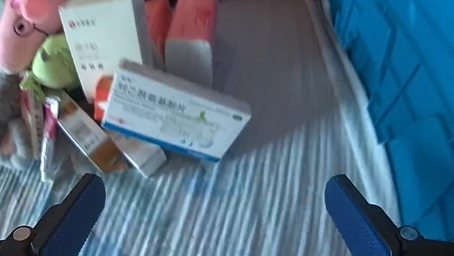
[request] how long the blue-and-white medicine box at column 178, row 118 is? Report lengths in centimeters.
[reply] 11.8
